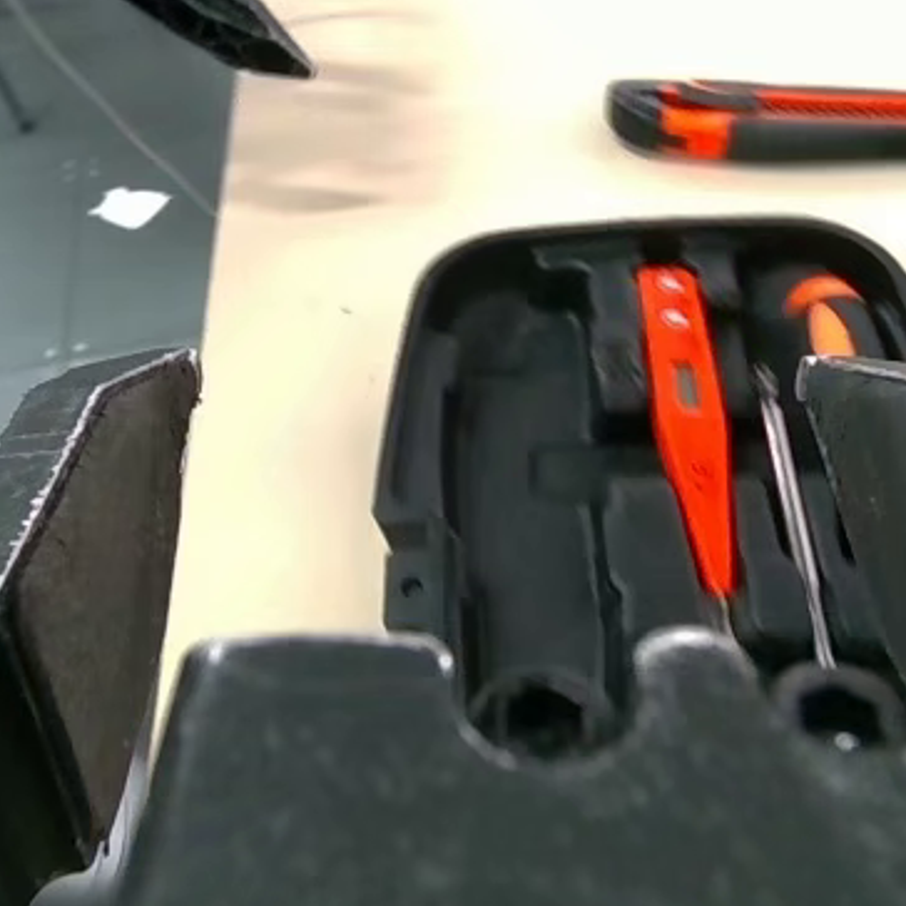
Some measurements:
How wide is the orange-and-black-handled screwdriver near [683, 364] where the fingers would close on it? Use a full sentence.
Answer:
The breadth of the orange-and-black-handled screwdriver near [683, 364] is about 0.019 metres.
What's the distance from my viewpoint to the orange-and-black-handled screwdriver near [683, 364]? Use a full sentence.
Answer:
The estimated depth of the orange-and-black-handled screwdriver near [683, 364] from the camera is 0.265 metres.
